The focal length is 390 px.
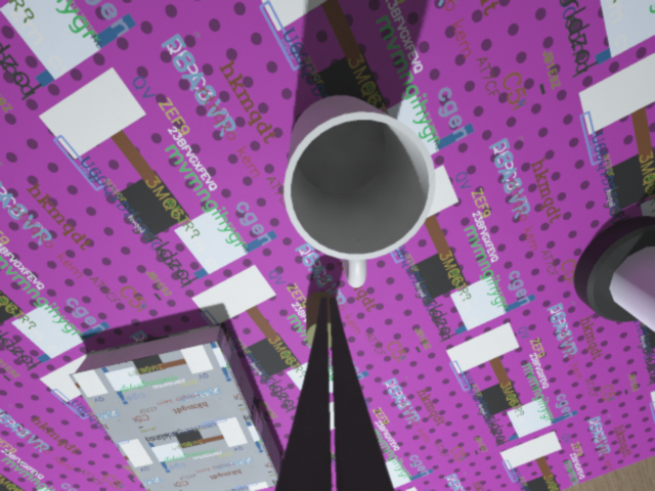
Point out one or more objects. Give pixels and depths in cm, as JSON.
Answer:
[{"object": "book", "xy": [182, 412], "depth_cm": 33.2}, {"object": "mug", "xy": [356, 182], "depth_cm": 27.9}]

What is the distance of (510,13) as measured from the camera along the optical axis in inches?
9.61

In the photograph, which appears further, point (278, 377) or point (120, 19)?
point (278, 377)

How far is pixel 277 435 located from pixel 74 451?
0.648ft

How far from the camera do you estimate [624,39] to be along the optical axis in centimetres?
25.4

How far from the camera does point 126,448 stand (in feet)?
1.134

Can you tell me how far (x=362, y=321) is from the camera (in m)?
0.335

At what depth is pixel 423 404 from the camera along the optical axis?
381 millimetres

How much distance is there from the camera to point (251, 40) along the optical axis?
0.241 m

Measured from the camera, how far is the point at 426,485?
43.3 centimetres

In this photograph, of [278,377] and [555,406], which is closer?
[278,377]

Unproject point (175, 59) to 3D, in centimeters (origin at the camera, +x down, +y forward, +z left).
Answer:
(-11.6, 24.3, 9.5)

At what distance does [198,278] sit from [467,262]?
0.711 feet

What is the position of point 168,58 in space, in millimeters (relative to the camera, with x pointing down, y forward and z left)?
(-116, 243, 99)

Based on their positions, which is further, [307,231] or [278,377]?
[278,377]

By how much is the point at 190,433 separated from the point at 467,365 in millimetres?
257

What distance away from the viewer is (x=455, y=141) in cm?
27.5

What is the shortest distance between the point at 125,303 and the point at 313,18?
0.828 feet
